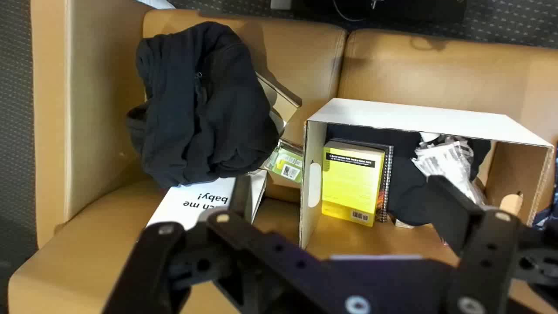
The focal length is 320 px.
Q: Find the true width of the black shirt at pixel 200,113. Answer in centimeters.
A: I'd say 35 centimeters.
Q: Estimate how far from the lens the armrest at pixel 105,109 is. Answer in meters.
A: About 0.81 meters from the camera.
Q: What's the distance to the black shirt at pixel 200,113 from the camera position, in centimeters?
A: It's roughly 71 centimeters from the lens.
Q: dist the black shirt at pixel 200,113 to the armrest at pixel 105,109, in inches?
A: 11 inches or so.
